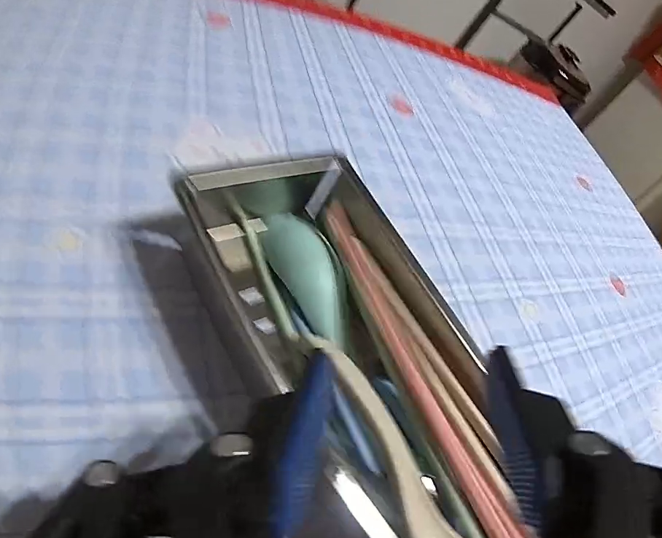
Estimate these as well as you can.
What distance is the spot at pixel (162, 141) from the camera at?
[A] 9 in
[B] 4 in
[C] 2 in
[A] 9 in
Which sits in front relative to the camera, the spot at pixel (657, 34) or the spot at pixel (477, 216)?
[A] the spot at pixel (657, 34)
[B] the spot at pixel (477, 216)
[B] the spot at pixel (477, 216)
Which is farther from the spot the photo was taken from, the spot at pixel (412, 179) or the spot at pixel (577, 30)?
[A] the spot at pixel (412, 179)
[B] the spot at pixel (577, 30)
[B] the spot at pixel (577, 30)
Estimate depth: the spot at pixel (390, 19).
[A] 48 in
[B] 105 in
[A] 48 in
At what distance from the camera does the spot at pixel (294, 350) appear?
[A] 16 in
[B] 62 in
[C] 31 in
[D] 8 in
[D] 8 in
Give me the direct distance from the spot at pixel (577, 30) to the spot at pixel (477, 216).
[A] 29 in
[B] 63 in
[B] 63 in
